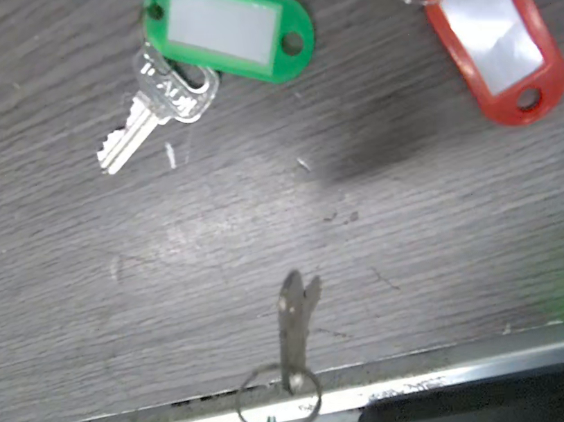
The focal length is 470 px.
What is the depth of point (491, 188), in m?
0.141
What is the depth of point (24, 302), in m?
0.194
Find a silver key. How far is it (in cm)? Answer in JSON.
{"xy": [168, 99], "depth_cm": 14.5}
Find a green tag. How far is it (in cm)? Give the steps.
Location: (219, 25)
Opposite edges: (144, 8), (313, 46)
Apparent span = sqrt((313 - 144)^2 + (46 - 8)^2) = 173 px
Actual span ≈ 4.9 cm
Depth = focal length * actual span / apparent span = 470 * 4.9 / 173 = 13.3 cm
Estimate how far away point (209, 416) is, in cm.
20.6
